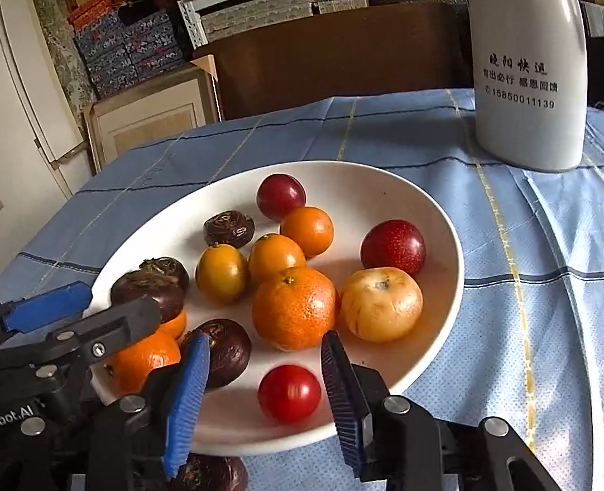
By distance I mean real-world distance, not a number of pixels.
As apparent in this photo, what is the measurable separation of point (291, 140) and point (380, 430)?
42.7 cm

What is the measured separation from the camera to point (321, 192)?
295 mm

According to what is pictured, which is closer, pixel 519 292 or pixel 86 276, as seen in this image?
pixel 519 292

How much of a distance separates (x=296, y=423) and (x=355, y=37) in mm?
1086

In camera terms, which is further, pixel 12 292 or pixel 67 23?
pixel 67 23

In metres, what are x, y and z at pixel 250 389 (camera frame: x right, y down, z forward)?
(-0.026, 0.077, 0.172)

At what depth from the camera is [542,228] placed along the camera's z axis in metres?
0.225

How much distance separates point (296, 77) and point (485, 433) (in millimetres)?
1139

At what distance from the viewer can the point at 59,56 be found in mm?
1041

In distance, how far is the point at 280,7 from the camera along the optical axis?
3.092 feet

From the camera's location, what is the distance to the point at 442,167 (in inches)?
12.51

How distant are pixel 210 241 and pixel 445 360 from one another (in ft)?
0.637

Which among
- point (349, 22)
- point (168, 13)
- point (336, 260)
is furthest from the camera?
point (168, 13)

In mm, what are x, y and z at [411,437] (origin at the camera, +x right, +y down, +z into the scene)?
(25, 42, 65)

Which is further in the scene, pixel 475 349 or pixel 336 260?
pixel 336 260

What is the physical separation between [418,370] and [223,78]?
1.177 meters

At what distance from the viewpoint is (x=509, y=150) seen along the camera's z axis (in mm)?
303

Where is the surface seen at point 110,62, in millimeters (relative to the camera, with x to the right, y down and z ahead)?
(-794, -798, 1158)

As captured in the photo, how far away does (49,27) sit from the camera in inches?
37.42

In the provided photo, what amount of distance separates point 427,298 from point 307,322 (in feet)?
0.221

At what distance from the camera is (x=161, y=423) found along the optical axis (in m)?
0.069

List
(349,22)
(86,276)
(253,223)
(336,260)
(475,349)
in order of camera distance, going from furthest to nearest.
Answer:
(349,22)
(86,276)
(253,223)
(336,260)
(475,349)

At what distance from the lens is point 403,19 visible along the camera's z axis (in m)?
0.858
